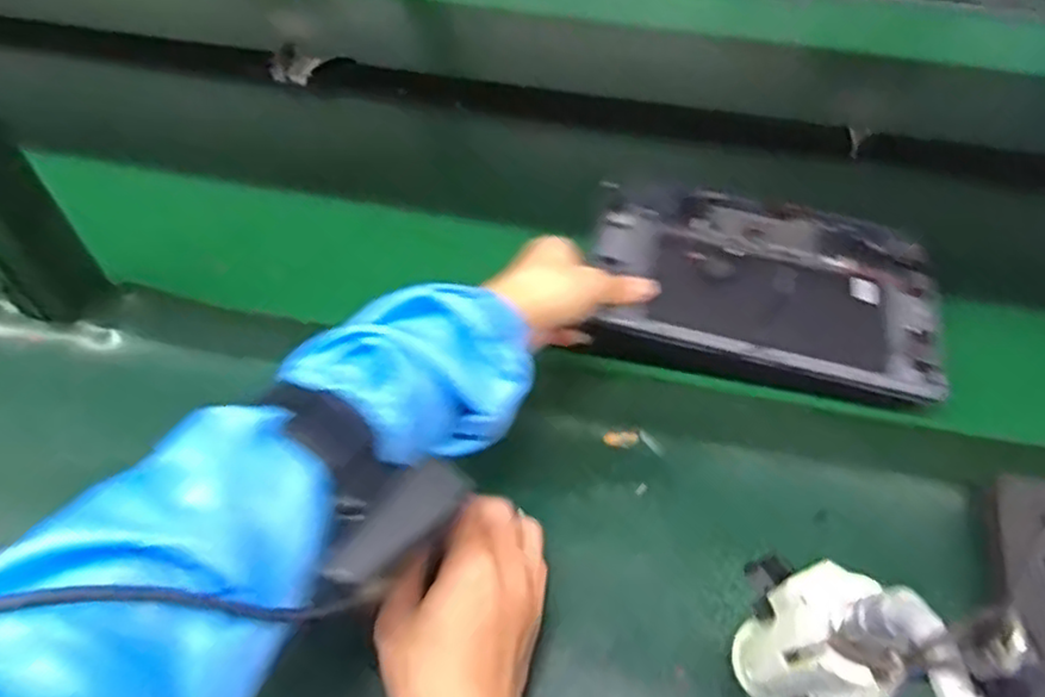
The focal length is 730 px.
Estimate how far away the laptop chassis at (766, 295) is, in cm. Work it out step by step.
Opposite edges: (588, 260), (941, 325)
Physical size ≈ 26.9 cm
Size in the image = √((941 - 588)² + (325 - 260)²) = 359 px
Distance from the camera = focal length · physical size / size in the image = 730 · 26.9 / 359 = 54.7 cm
